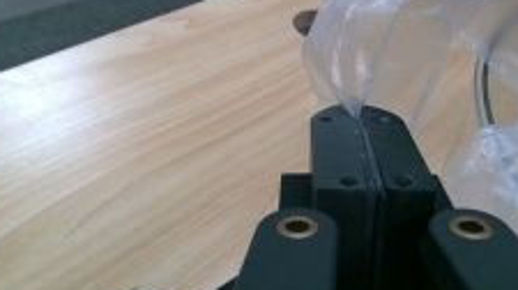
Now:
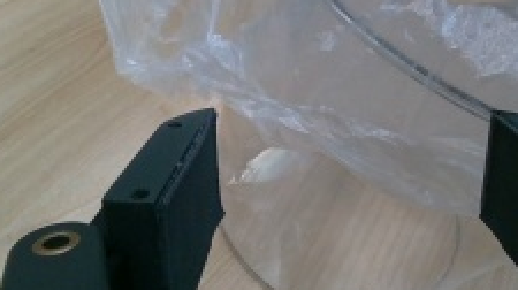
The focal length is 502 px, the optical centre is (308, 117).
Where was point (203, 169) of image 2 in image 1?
on the gripper
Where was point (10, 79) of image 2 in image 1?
[184, 235]
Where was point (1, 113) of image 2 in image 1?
[172, 274]
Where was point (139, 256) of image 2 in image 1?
on the gripper
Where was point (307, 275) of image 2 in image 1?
out of view
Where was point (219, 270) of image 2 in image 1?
out of view
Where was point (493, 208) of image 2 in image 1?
on the gripper
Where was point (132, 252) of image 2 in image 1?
on the gripper
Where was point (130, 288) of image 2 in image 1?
on the gripper
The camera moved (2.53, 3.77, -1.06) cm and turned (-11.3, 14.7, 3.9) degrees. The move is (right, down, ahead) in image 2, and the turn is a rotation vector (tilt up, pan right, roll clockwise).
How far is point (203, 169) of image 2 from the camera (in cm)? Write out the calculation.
In image 1: it moves with the camera, so can't triangulate
Estimated depth ≈ 9.4 cm
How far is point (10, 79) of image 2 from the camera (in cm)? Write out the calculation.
In image 1: (184, 235)
Lens distortion: small
Corrected for the turn = (184, 235) rotated by (11.3, -14.7, -3.9) degrees = (46, 153)
Disparity in y = 153 - 79 = 74 px
Pixels from centre = 153 - 117 = 36 px
Depth = (focal length * move down - pixels from centre * move ahead) / disparity = (502 * 3.77 - 36 * (-1.06)) / 74 = (1892.54 - (-38.16)) / 74 = 1930.7 / 74 = 26.1 cm
